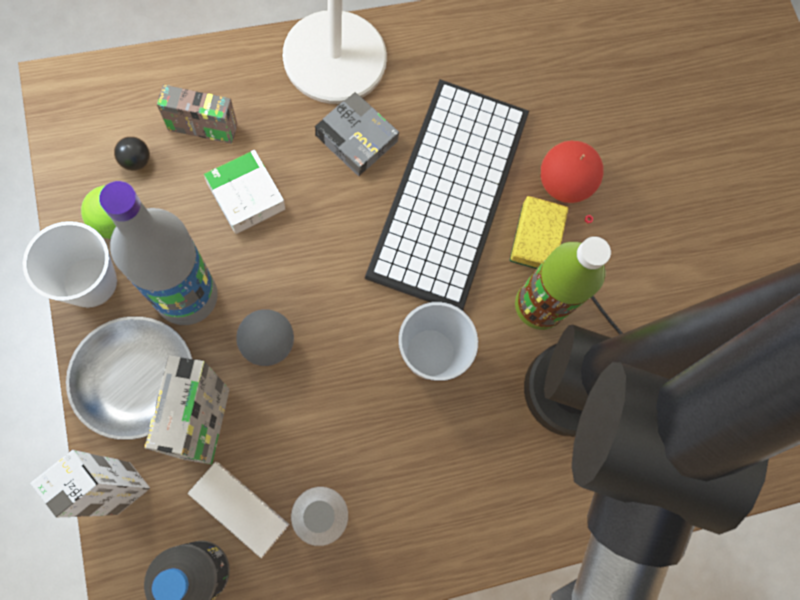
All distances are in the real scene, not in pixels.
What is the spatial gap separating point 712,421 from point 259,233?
652 mm

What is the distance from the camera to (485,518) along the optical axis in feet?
2.85

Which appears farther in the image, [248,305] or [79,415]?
[248,305]

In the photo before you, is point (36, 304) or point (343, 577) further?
point (36, 304)

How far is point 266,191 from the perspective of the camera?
923 millimetres

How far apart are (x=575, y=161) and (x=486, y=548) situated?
480mm

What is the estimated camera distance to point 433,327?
2.993 ft

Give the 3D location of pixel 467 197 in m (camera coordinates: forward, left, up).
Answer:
(0.958, -0.087, 0.133)

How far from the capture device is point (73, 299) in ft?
2.69

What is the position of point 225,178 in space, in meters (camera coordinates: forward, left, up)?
(0.923, 0.217, 0.151)

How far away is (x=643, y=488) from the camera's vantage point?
0.46 metres

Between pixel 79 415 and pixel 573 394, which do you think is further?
pixel 79 415

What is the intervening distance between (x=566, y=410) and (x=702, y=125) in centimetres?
46.7

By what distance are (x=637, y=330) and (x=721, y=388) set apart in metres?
0.24

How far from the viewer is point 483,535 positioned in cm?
86.4

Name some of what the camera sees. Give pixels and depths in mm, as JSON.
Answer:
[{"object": "bottle", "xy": [562, 283], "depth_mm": 788}, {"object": "ball", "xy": [131, 153], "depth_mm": 910}]

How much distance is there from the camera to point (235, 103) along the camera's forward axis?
3.231 feet

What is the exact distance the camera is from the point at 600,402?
0.50m
